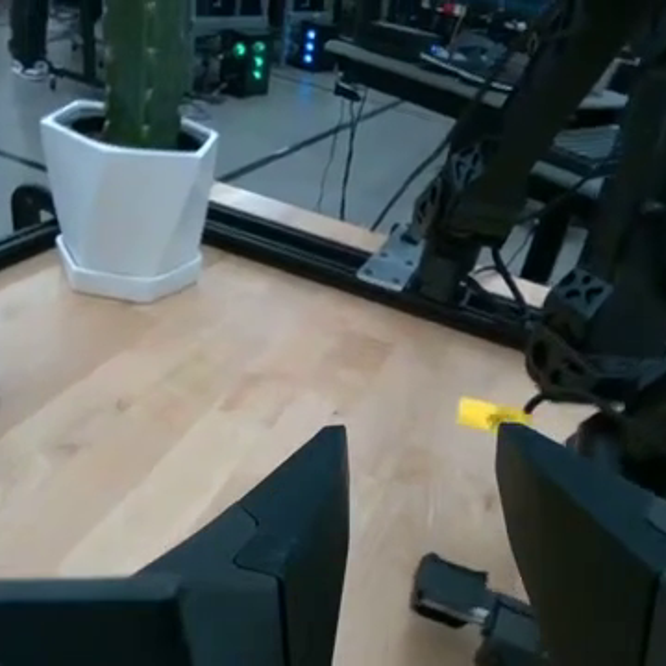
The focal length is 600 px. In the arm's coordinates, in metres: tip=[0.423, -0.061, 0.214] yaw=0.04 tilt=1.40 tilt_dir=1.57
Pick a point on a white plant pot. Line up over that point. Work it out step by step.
White plant pot: at (130, 193)
Going straight down, the gripper lands: below the image
Error right in the image ≈ -0.177 m
Error up in the image ≈ 0.384 m
Image right, in the arm's axes = (cos(yaw), sin(yaw)) = (cos(0.04), sin(0.04)) = (0.999, 0.040)
Image up, in the arm's axes = (-sin(yaw), cos(yaw)) = (-0.040, 0.999)
Move = error right · image right + error up · image up = -0.177 · (0.999, 0.040) + 0.384 · (-0.040, 0.999) = (-0.192, 0.377) m
Goal = tip + move = (0.423, -0.061) + (-0.192, 0.377) = (0.231, 0.316) m
Length of the move = √((-0.192)² + 0.377²) = 0.423 m
Already lined up (within 0.02 m)? 0.423 ≥ 0.02, so no
